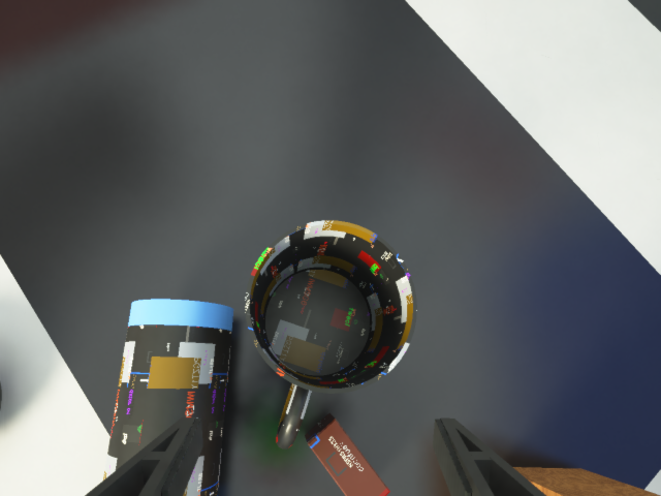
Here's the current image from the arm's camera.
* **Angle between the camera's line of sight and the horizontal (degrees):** 72
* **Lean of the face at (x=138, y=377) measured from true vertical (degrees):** 65
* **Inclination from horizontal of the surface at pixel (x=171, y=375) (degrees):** 10
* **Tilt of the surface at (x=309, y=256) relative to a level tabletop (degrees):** 87
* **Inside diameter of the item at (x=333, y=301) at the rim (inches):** 3.6
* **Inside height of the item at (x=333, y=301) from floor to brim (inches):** 3.7
